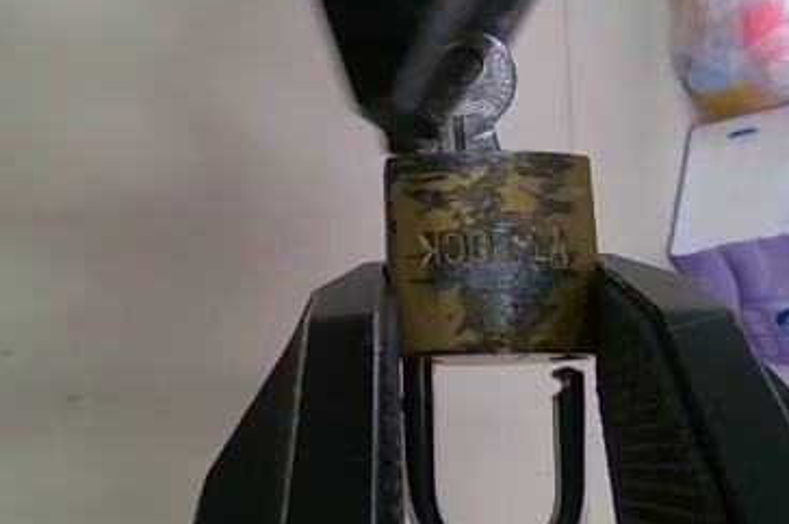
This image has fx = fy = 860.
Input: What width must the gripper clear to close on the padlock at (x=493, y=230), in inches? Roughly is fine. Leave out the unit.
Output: 1
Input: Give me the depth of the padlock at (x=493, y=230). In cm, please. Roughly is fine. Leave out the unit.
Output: 9
